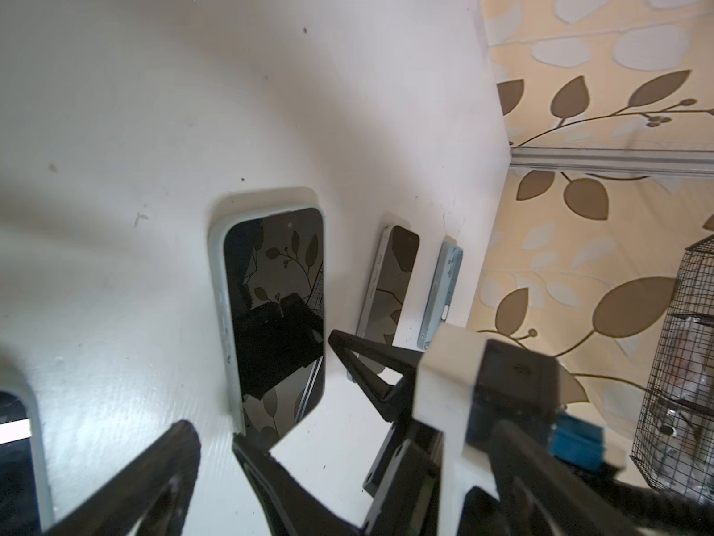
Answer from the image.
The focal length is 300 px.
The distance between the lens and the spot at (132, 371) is 13 centimeters.
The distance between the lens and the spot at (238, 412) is 17 centimeters.
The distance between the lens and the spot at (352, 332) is 27 centimeters.
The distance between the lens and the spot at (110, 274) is 11 centimeters.
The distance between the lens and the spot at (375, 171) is 25 centimeters.
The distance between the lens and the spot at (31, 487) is 10 centimeters.
